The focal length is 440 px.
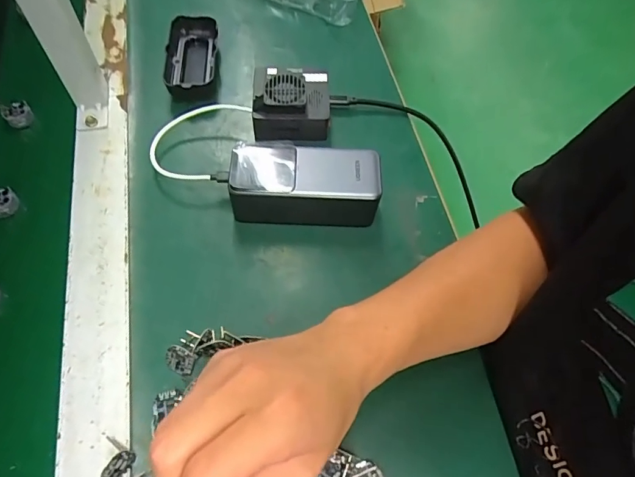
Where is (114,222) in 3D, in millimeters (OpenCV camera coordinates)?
(-183, -15, 392)

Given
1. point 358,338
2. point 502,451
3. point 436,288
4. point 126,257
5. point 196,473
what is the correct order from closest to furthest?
1. point 196,473
2. point 358,338
3. point 436,288
4. point 502,451
5. point 126,257

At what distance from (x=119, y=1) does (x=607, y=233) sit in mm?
554

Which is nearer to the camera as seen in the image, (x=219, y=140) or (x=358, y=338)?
(x=358, y=338)

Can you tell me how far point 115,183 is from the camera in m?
0.408

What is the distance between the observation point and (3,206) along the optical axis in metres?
0.395

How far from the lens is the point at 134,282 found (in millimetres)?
369

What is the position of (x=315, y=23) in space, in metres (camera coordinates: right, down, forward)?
(-0.002, -0.260, 0.527)

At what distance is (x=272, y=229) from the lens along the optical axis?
39.9cm

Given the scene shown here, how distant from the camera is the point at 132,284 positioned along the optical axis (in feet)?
1.204

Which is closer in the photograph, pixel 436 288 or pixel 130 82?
pixel 436 288

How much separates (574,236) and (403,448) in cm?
19.8

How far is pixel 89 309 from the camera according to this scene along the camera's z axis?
354 millimetres

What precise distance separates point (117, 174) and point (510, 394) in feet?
1.274

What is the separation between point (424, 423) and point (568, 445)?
0.329 ft

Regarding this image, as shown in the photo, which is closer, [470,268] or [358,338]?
[358,338]

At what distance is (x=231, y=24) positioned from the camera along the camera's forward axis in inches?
19.96

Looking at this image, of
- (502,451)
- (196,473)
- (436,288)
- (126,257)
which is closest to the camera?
(196,473)

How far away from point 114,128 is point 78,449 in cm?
29.2

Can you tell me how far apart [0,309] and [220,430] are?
0.299 m

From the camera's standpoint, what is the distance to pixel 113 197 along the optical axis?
0.403m

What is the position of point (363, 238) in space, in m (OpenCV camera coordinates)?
(0.043, 0.000, 0.404)

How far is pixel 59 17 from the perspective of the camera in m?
0.364
